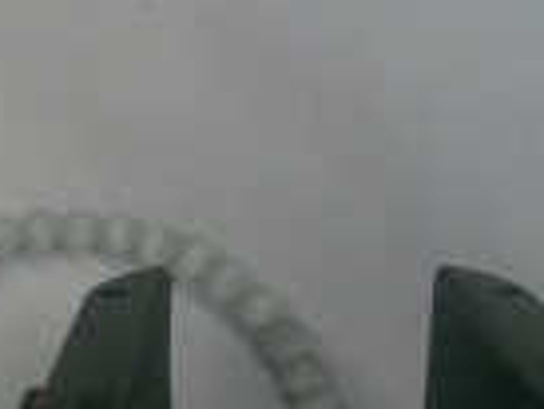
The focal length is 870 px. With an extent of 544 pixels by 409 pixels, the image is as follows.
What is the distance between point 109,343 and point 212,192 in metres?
0.054

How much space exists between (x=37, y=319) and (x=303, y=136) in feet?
0.162

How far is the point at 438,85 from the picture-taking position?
14.2cm

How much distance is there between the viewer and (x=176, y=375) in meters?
0.122

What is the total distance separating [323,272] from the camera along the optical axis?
5.10 inches

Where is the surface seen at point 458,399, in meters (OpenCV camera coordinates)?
(0.019, 0.020, 0.088)

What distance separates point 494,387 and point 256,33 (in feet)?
0.261

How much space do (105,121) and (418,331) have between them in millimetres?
57

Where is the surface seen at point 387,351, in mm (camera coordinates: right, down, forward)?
(17, 22, 126)

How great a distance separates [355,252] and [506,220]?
0.024m

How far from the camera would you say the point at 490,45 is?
146mm

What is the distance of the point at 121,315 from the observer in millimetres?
87

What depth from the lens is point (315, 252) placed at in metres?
0.131

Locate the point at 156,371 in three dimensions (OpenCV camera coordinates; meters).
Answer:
(-0.012, 0.017, 0.085)

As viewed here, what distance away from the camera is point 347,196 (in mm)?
134

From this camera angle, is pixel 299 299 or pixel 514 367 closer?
pixel 514 367

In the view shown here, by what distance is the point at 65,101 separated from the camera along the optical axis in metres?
0.135

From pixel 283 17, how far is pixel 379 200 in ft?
0.112

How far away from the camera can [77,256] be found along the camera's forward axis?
12.7 centimetres
